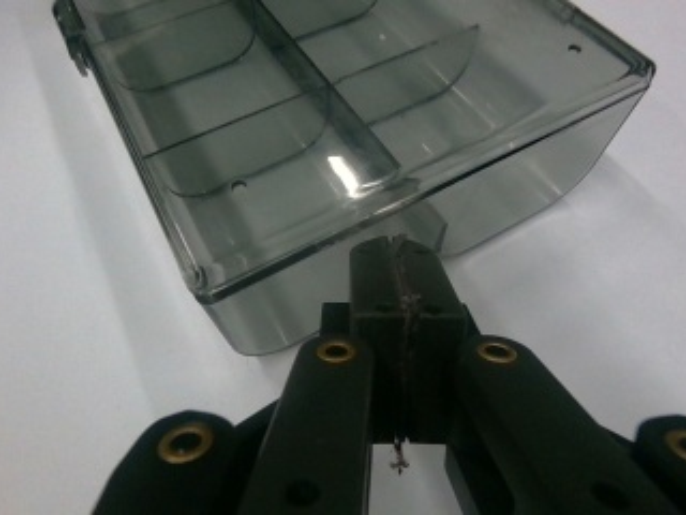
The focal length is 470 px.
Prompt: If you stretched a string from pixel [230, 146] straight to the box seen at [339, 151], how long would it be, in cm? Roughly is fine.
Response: About 4 centimetres.

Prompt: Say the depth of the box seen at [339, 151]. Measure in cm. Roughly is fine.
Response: Somewhere near 16 centimetres.

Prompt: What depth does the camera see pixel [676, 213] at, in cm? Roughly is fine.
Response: 15 centimetres or so.

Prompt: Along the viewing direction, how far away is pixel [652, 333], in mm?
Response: That's 131 millimetres.

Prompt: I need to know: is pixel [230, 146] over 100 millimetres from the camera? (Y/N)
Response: Y

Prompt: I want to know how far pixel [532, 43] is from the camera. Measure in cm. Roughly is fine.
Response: About 15 centimetres.

